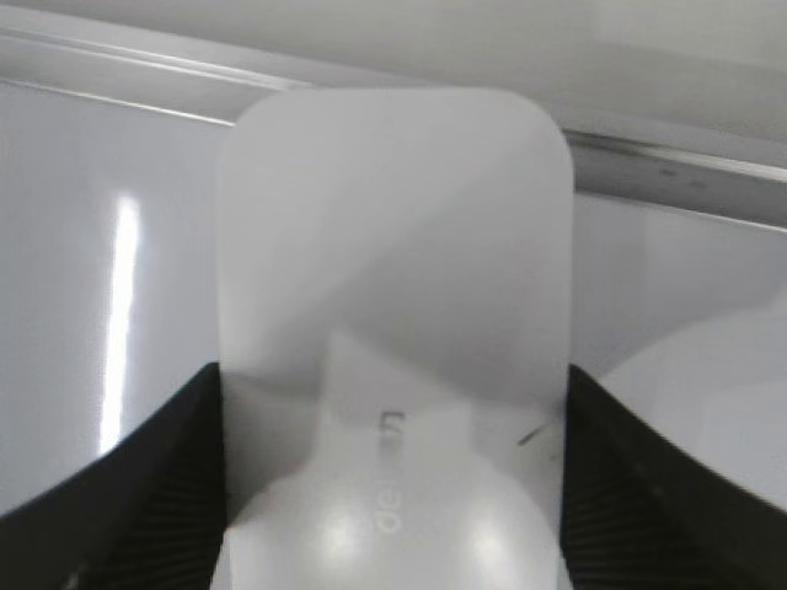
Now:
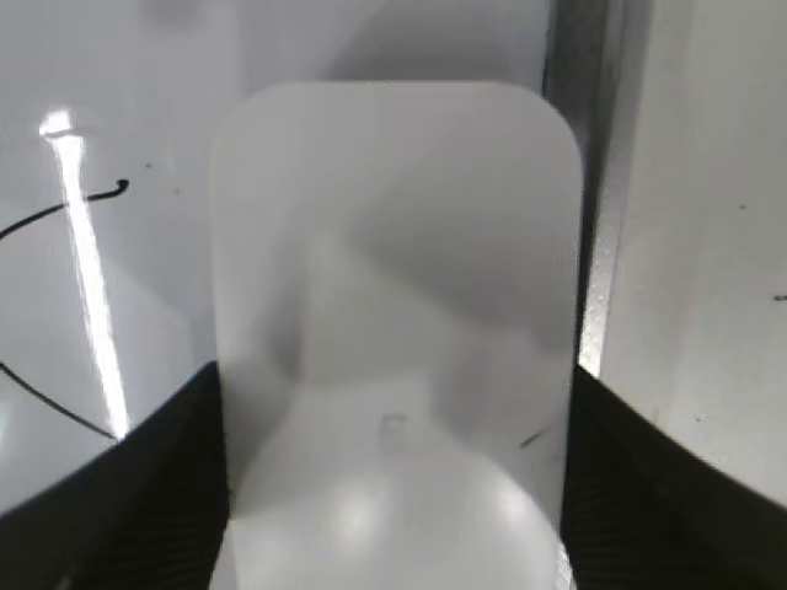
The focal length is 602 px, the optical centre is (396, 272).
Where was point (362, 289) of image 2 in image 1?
out of view
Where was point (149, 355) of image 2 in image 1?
out of view
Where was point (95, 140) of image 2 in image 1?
out of view
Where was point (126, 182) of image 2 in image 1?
out of view
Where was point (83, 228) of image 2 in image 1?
out of view
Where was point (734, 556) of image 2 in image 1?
on the gripper
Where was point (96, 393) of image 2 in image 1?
out of view
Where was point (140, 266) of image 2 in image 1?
out of view
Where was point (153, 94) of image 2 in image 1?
out of view
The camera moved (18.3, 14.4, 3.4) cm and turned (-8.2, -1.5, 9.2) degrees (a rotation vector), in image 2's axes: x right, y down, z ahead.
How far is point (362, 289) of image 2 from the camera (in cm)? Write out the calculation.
Match in image 1: out of view, so can't triangulate
Depth by eye ≈ 10.1 cm
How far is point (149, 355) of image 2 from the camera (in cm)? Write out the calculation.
Match in image 1: out of view, so can't triangulate
Depth by eye ≈ 14.7 cm
